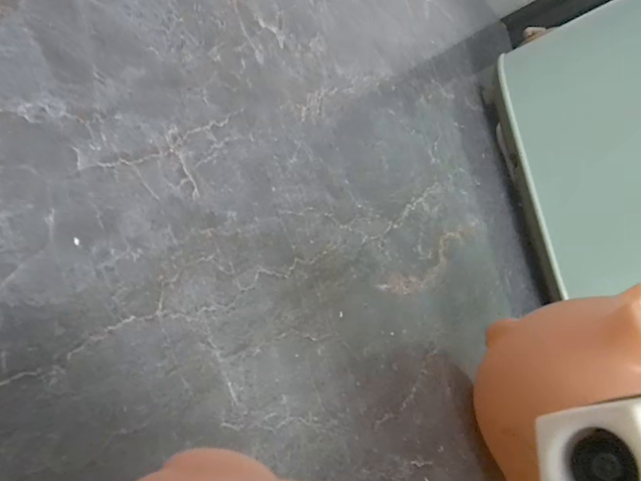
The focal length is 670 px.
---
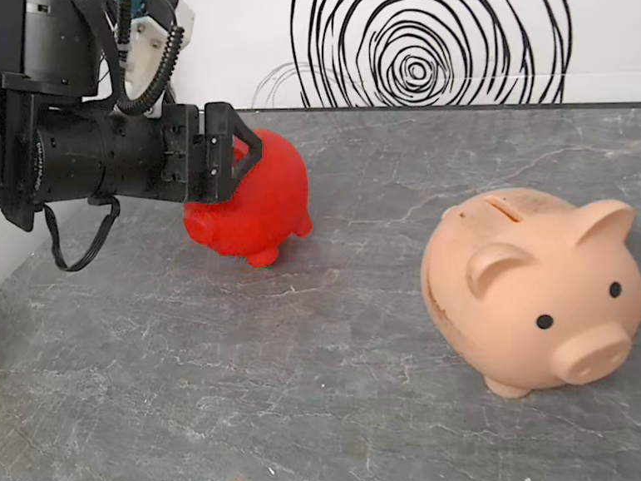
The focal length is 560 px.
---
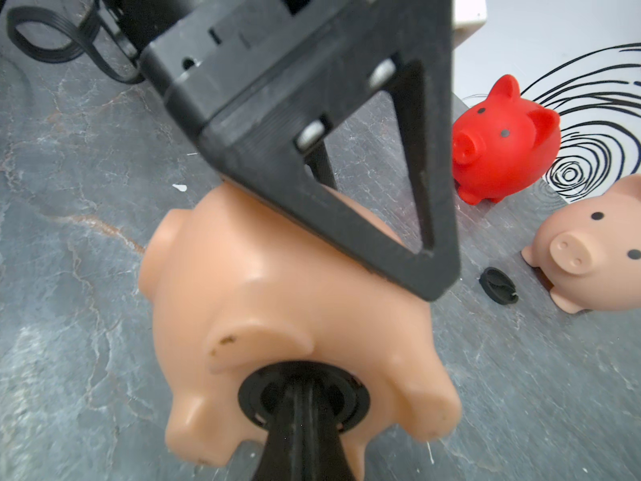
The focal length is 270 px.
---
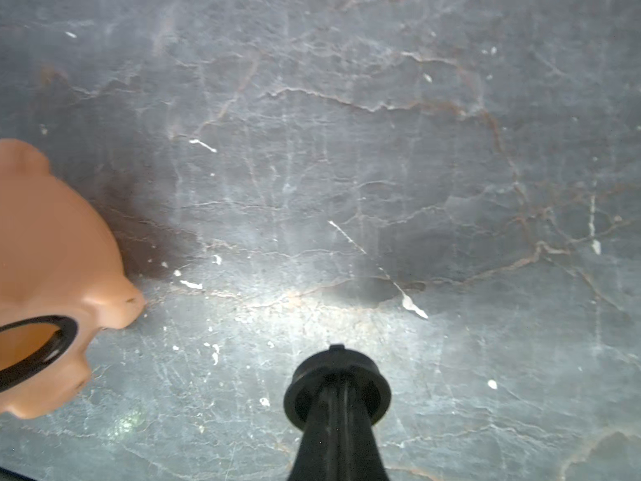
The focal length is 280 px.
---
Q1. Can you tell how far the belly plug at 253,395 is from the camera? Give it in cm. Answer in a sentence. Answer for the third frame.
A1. It's roughly 8.6 centimeters from the lens.

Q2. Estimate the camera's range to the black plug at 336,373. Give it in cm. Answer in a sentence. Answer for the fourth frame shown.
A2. That's 8.7 centimeters.

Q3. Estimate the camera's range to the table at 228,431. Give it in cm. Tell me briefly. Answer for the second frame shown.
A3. Depth: 41.2 centimeters.

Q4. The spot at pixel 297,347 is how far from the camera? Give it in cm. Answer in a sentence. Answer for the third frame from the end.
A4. It's about 45.7 centimeters away.

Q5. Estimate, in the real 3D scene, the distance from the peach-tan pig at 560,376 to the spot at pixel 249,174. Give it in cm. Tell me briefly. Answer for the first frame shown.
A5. About 18.5 centimeters.

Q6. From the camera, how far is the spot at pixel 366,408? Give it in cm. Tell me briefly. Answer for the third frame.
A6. 9.0 centimeters from the camera.

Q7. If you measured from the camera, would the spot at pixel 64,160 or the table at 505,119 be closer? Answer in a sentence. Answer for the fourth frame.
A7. The table at 505,119 is the nearer one.

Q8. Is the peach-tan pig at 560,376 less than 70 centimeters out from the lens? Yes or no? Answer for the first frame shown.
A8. yes

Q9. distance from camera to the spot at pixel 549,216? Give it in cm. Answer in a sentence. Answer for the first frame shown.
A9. It's 56.3 centimeters away.

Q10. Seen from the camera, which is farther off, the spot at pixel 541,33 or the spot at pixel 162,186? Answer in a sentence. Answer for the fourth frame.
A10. I'd go with the spot at pixel 162,186.

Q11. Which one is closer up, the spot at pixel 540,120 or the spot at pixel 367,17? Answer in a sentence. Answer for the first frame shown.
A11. The spot at pixel 367,17 is nearer.

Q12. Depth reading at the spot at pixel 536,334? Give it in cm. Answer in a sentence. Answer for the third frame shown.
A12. I'd say 25.6 centimeters.

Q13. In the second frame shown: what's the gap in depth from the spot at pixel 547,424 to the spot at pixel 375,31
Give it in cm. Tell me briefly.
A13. 32.4 centimeters farther.

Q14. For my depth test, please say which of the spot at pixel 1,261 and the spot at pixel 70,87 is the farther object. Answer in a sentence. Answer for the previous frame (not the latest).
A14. I think the spot at pixel 70,87.

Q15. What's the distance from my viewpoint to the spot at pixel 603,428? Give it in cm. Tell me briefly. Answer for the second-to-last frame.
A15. Estimated at 22.4 centimeters.

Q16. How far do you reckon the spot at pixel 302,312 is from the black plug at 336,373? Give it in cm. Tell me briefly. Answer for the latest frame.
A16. Looks like 6.8 centimeters.

